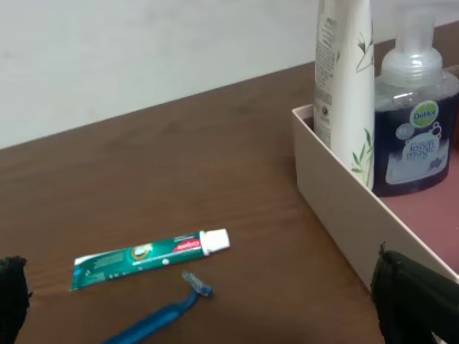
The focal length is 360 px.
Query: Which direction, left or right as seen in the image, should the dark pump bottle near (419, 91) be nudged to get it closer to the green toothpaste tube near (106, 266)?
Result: Left.
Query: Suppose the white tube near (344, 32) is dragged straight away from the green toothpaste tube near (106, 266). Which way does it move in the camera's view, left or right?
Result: Right.
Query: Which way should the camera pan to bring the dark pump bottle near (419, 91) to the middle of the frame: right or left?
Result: Right.
